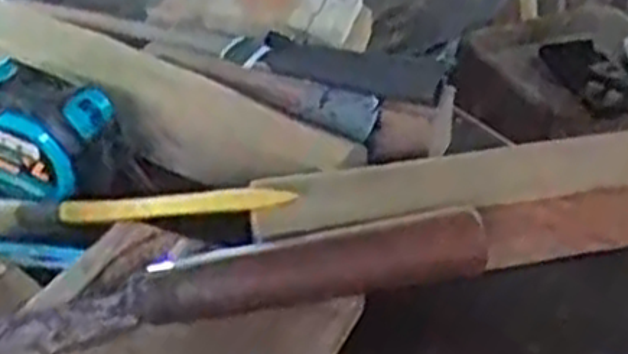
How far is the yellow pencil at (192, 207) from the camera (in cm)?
47.2
